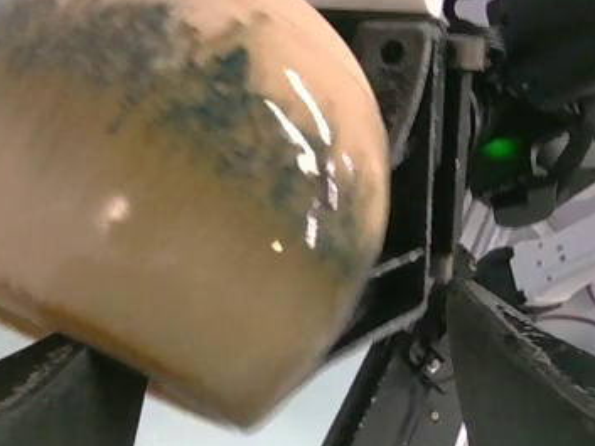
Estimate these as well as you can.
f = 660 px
Which one is less deep in the scene, pixel (x=34, y=369) or pixel (x=445, y=241)?
Pixel (x=34, y=369)
depth from camera for pixel (x=75, y=423)
A rough figure will do.
0.10m
Of pixel (x=553, y=78) and pixel (x=37, y=137), which has the smaller depth?
Pixel (x=37, y=137)
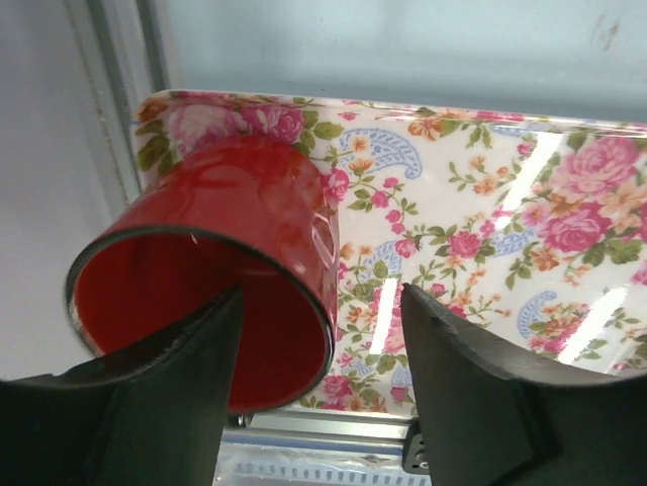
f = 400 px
Which one is less deep in the scene, pixel (x=434, y=417) or pixel (x=275, y=404)?
Pixel (x=434, y=417)
depth from camera for pixel (x=613, y=45)
A rough figure will do.
0.15m
Of pixel (x=279, y=110) and pixel (x=98, y=203), which has the smaller depth?
Pixel (x=279, y=110)
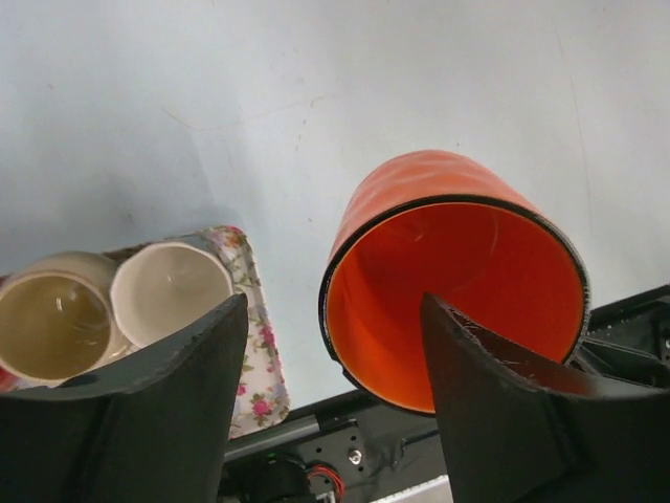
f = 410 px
depth from camera for pixel (x=285, y=389)
A rough figure will do.
0.42m
Of pixel (x=251, y=230) and pixel (x=445, y=249), which has the smaller depth?
Pixel (x=445, y=249)
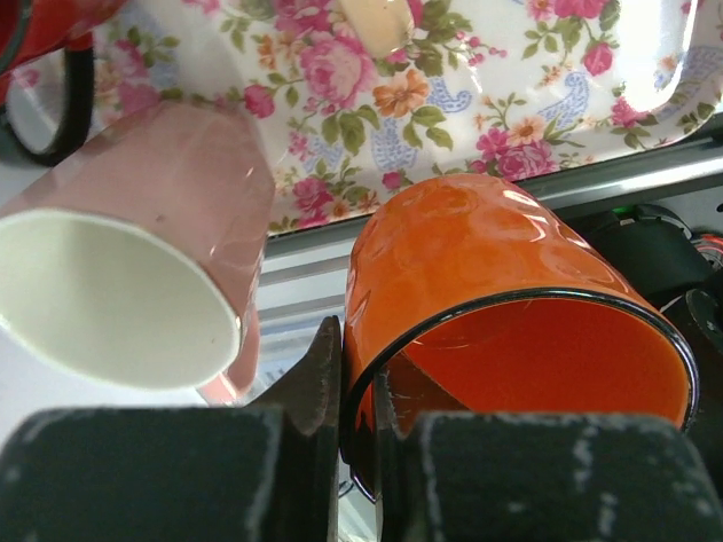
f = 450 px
depth from camera for pixel (x=462, y=25)
A rough figure will do.
0.19m
Of pixel (x=617, y=73) and pixel (x=323, y=385), which has the smaller depth?
Pixel (x=323, y=385)
